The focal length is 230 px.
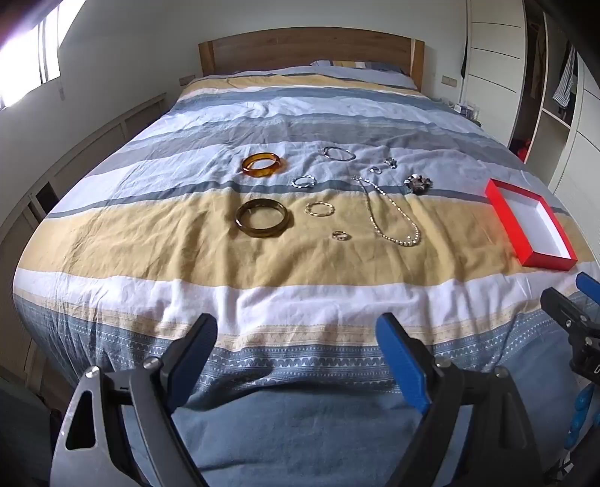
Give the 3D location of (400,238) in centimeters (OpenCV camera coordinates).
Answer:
(13.7, -1.9, 28.5)

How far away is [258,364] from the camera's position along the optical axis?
7.40 inches

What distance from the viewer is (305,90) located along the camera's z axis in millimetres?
1014

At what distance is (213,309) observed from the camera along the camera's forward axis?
0.23 m

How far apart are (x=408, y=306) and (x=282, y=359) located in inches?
5.44

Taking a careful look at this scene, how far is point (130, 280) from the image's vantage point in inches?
9.86

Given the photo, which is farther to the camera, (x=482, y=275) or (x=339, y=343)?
(x=482, y=275)

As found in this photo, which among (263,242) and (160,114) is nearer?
(263,242)

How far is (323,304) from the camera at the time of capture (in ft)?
0.74

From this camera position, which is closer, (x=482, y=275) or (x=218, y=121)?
(x=482, y=275)

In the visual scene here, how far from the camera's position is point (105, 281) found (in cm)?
25.2

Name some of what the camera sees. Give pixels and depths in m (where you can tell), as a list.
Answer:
- striped cover (187, 240): 0.291 m
- small ring (340, 236)
- wooden headboard (312, 49)

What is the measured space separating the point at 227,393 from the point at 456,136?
2.977 ft

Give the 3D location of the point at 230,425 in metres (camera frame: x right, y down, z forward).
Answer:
(-0.057, 0.147, 0.150)

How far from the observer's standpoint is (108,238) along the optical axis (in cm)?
31.1

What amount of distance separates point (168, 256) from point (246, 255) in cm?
11.2

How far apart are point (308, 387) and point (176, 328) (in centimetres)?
14.9

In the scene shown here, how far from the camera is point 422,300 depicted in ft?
0.74
